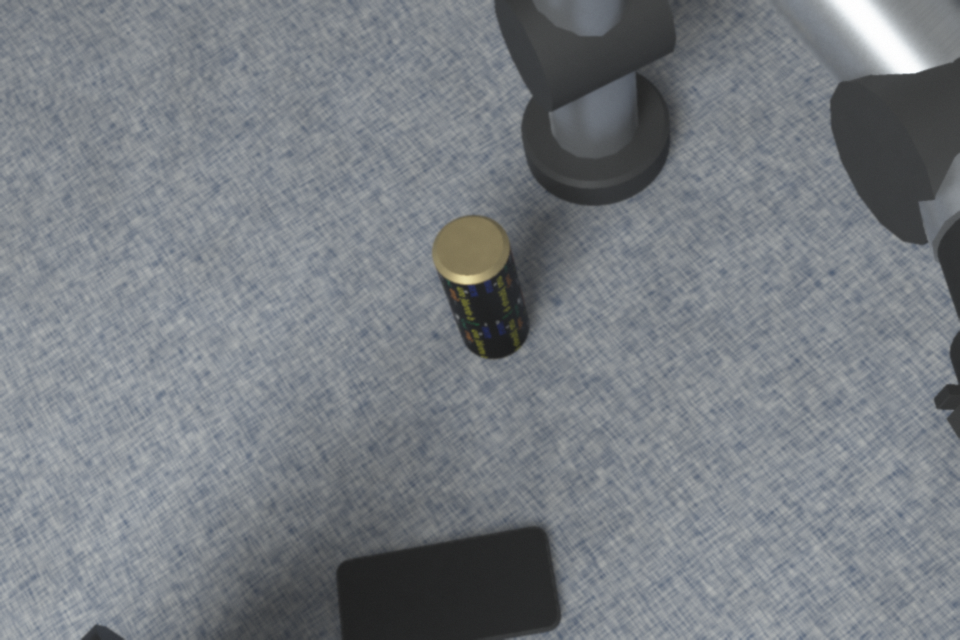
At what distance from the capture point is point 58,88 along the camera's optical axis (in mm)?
1138

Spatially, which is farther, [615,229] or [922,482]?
[615,229]

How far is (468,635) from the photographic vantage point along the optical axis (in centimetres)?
87.0

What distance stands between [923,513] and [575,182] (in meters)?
0.348

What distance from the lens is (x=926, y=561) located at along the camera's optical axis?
0.856m

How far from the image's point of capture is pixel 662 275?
97.4 cm

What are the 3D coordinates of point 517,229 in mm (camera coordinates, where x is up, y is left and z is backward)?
(72, -30, -1010)

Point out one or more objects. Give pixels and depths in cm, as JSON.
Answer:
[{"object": "phone", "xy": [452, 590], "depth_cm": 88.4}]

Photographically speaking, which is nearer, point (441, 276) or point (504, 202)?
point (441, 276)

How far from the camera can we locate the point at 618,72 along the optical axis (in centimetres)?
88.2

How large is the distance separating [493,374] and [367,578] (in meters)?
0.178

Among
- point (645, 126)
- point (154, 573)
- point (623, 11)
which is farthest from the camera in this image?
point (645, 126)

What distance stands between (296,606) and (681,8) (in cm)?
58.2

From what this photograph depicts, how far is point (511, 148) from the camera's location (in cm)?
104.3

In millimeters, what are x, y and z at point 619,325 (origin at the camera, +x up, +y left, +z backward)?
(-4, -105, -962)

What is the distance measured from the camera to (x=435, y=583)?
888 mm

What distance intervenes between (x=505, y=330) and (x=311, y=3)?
400 mm

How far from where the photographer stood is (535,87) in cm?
90.3
